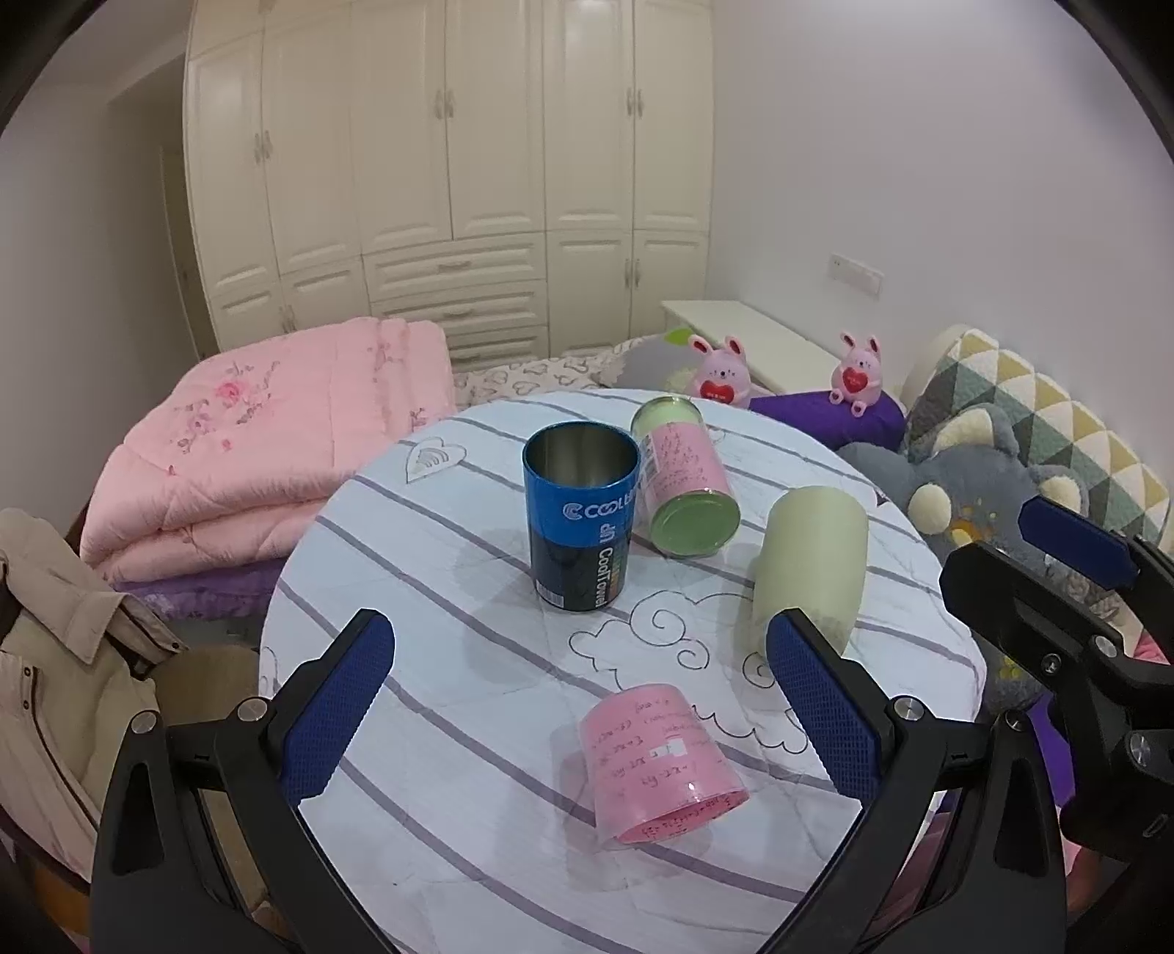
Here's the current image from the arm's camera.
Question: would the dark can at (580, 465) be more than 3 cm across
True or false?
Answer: true

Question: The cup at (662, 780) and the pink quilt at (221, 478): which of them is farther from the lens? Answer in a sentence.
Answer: Of the two, the cup at (662, 780) and the pink quilt, the farther is the pink quilt.

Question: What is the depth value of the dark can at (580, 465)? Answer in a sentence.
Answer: Measured from the camera, the dark can at (580, 465) is 27.8 cm away.

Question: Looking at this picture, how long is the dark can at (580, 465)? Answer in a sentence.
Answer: The span of the dark can at (580, 465) along its longest direction is 11.9 cm.

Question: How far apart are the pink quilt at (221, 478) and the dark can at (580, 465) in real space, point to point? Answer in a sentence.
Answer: The vector from the pink quilt at (221, 478) to the dark can at (580, 465) has a length of 74.8 cm.

